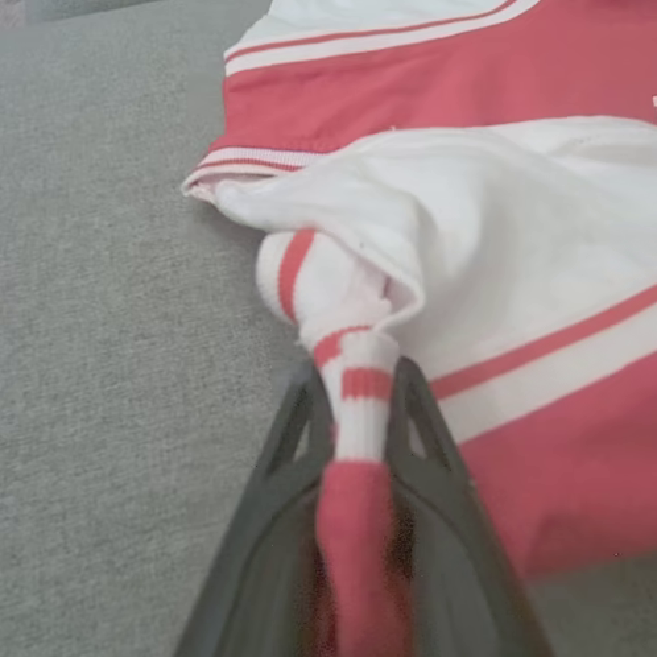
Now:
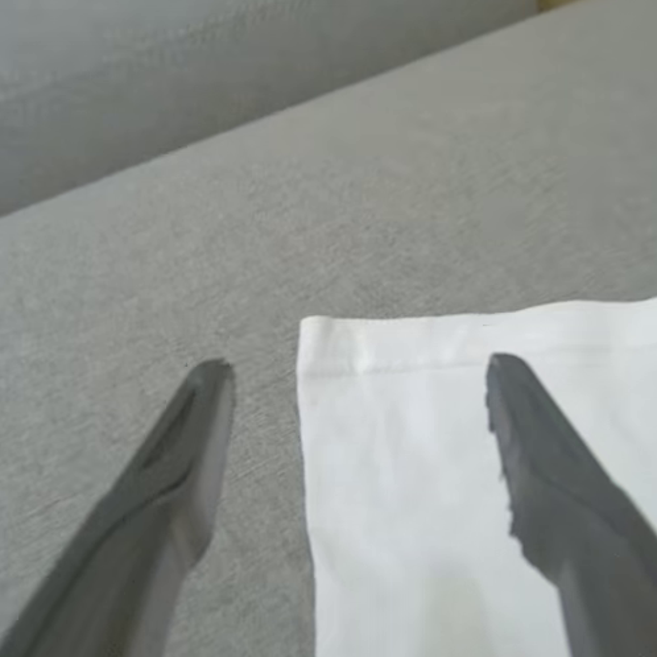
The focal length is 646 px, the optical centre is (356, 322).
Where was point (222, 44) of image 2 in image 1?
out of view
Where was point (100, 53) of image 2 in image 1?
out of view
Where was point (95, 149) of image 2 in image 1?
hidden
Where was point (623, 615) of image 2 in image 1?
on the gripper
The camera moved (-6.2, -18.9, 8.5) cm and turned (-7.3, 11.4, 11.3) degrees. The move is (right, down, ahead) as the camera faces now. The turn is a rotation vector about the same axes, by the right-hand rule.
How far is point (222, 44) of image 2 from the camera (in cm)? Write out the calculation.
In image 1: out of view, so can't triangulate
Depth ≈ 37.3 cm
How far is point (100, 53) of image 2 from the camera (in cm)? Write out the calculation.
In image 1: out of view, so can't triangulate
Depth ≈ 34.9 cm
